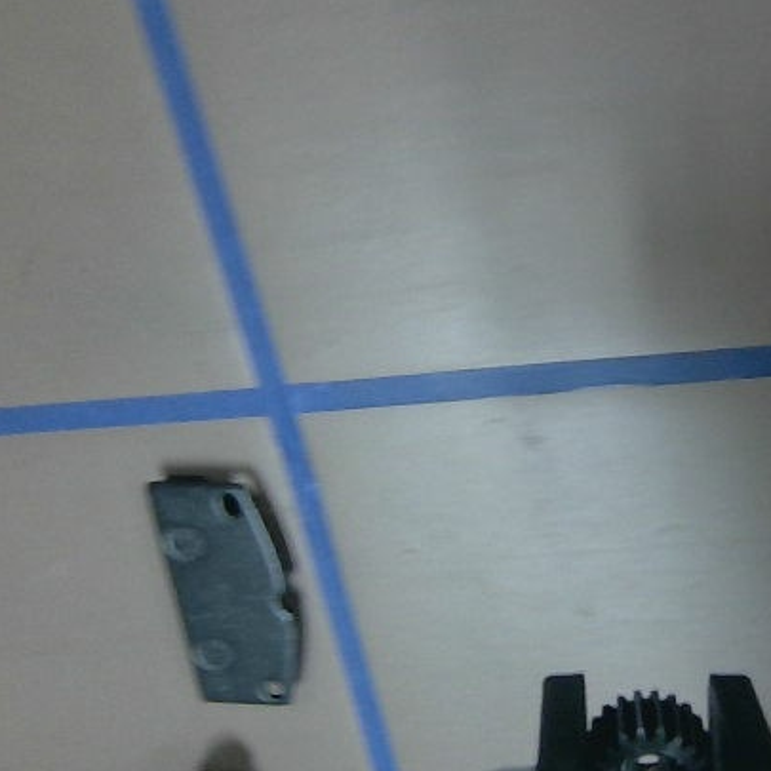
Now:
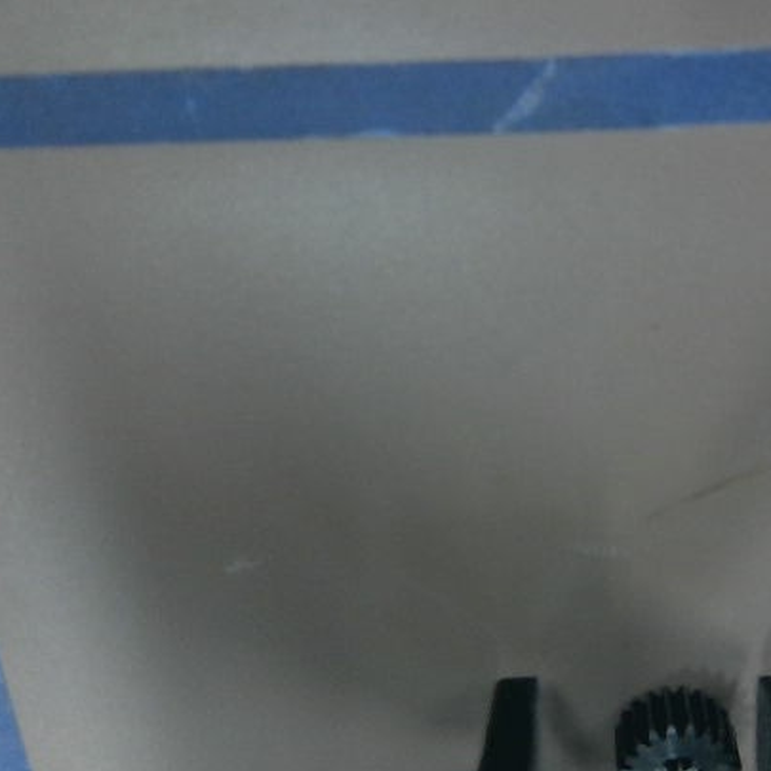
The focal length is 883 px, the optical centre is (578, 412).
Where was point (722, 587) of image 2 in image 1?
out of view
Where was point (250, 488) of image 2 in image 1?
out of view
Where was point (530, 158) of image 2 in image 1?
out of view
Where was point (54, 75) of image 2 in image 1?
out of view
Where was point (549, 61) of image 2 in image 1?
out of view
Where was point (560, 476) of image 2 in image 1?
out of view
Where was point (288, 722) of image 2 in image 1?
out of view
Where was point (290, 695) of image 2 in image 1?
out of view
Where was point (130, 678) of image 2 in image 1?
out of view
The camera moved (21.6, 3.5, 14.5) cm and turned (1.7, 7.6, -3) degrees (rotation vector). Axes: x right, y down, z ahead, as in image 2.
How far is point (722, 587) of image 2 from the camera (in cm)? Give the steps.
Same point in image 1: out of view, so can't triangulate
Depth by eye ≈ 15.3 cm
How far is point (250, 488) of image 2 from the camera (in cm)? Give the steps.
Same point in image 1: out of view, so can't triangulate
Depth by eye ≈ 14.7 cm
